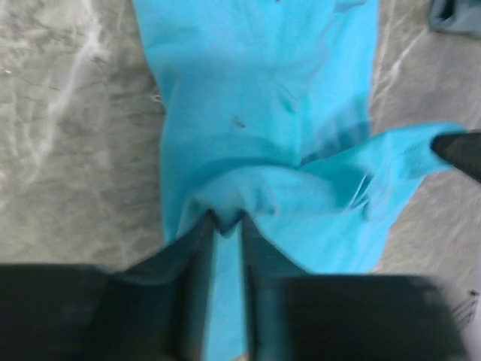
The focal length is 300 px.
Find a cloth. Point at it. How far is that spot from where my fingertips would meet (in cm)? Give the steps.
Where the fingertips would meet: pixel (227, 217), depth ≈ 14.9 cm
Cloth: pixel (263, 79), depth ≈ 18.5 cm
Ahead = object depth − fingertip depth = 18.5 − 14.9 = 3.6 cm
Right of the fingertips ≈ 2.1 cm
Down from the fingertips ≈ -8.3 cm
Distance = √(ahead² + right² + down²) = √(3.6² + 2.1² + (-8.3)²) = 9.3 cm
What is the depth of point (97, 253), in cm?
16.9
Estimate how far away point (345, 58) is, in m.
0.218
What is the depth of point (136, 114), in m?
0.163
